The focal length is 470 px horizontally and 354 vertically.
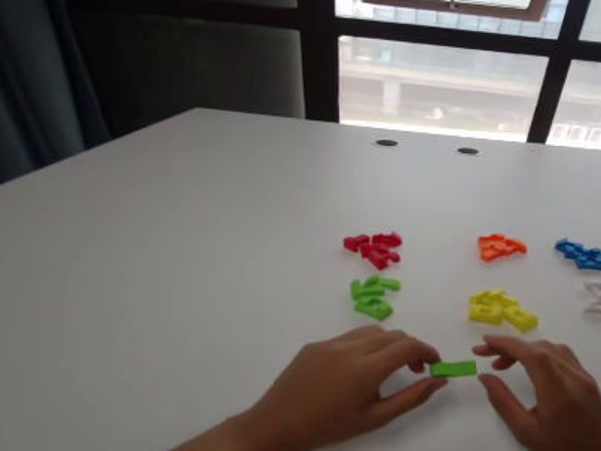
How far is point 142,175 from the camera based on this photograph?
0.867 metres

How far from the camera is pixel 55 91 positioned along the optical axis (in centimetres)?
189.7

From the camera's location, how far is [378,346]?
346 millimetres

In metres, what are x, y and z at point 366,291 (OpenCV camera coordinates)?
(0.078, 0.102, 0.543)

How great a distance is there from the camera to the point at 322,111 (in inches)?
69.21

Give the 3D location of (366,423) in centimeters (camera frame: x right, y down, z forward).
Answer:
(4.9, 19.1, 34.1)

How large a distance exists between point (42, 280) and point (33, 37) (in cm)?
136.7

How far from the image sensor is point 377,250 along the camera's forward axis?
62.4 cm

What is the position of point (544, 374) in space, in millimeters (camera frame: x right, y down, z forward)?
(169, 142, 295)

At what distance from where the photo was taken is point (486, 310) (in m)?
0.479

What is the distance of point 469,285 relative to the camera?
545mm

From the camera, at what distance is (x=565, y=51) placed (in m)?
1.311

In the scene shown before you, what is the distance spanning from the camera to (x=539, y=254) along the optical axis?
610mm
